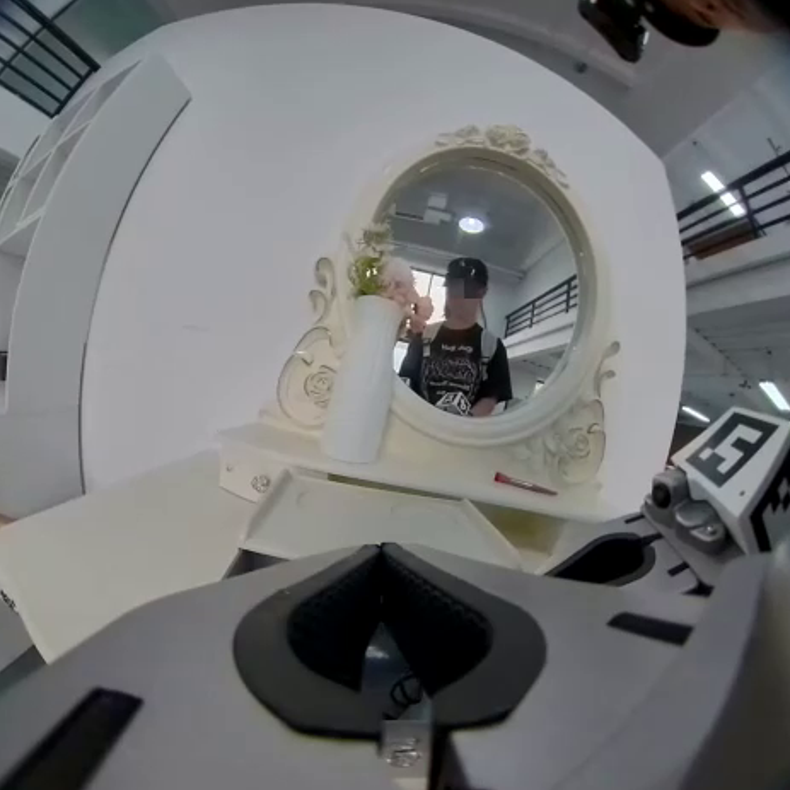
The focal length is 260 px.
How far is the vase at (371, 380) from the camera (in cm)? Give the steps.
Real size ~ 7.9 cm
Edges: (338, 373), (393, 386)
Size in pixels = sqrt((393 - 338)**2 + (386 - 373)**2) = 57 px
Depth = focal length * real size / size in pixels = 260 * 7.9 / 57 = 36.0 cm
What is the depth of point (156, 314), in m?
0.457
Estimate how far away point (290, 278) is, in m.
0.419
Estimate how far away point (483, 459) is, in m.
0.448
